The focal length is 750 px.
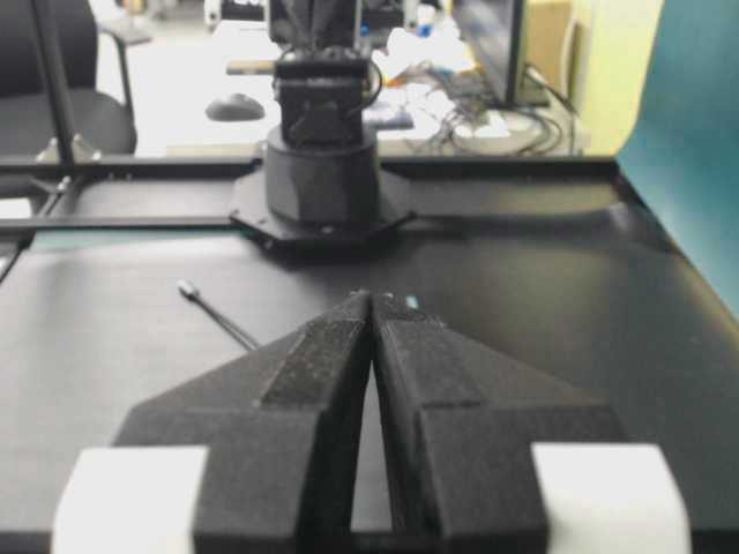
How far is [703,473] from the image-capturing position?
1.541ft

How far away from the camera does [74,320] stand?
0.614 meters

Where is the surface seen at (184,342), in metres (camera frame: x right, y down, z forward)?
(-0.141, 0.043, 0.588)

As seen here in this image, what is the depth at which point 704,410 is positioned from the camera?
0.520m

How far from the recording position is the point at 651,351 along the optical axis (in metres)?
0.581

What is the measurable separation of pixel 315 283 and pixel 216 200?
0.212 metres

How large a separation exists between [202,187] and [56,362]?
330 mm

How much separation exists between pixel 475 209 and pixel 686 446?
37.2cm

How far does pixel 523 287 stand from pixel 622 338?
0.101 meters

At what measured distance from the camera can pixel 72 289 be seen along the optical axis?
2.147 feet

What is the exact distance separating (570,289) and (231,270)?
304 mm

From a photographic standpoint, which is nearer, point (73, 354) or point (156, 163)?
point (73, 354)

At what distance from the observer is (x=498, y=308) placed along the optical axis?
633 mm

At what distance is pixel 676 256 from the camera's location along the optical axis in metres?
0.714

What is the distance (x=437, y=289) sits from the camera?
658 mm

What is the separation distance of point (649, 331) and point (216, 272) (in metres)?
0.374

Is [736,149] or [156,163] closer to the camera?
[736,149]

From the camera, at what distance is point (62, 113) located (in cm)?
86.5

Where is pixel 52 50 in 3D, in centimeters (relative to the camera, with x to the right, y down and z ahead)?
(-34.6, -26.3, 83.0)

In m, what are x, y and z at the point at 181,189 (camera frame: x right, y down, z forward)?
(-0.204, -0.109, 0.840)
